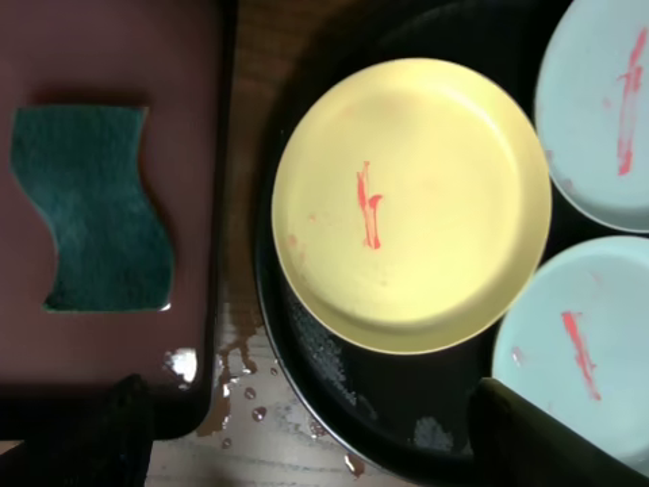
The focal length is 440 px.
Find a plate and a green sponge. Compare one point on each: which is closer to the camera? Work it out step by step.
Plate: at (411, 194), depth ≈ 29.4 cm
Green sponge: at (75, 146), depth ≈ 23.3 cm
Depths: 23.3 < 29.4
Closer to the camera: green sponge
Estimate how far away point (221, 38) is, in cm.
26.2
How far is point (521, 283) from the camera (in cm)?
29.6
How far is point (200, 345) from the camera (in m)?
0.285
